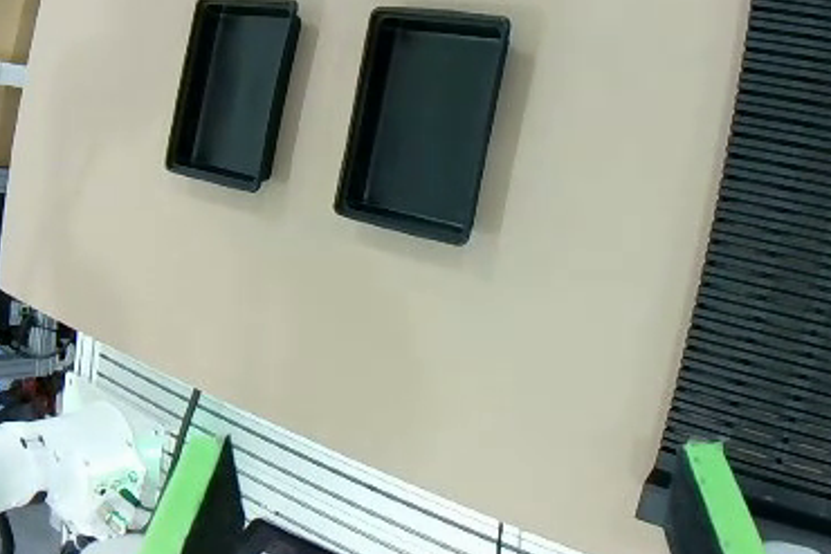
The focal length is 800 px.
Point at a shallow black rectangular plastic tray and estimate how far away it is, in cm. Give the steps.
Location: (430, 79)
Endpoints: (400, 229), (443, 11)
Size in pixels = √((443 - 400)² + (229 - 11)²) = 222 px
Real size ≈ 18.9 cm
Distance = focal length × real size / size in pixels = 800 × 18.9 / 222 = 68.1 cm
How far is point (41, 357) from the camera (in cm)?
213.6
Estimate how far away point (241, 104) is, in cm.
80.6
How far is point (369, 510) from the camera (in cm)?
88.3
